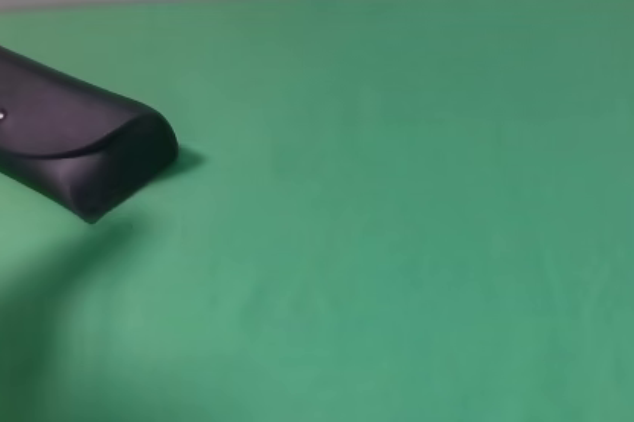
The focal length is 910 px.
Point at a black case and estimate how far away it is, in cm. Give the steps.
Location: (49, 131)
Edge pixels: (18, 181), (71, 76)
Apparent size = √((71 - 18)² + (181 - 76)²) = 118 px
True size ≈ 7.0 cm
Distance from the camera = focal length · true size / apparent size = 910 · 7.0 / 118 = 54.0 cm
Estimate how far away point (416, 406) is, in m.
0.42
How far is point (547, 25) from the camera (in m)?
0.61
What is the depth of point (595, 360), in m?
0.43
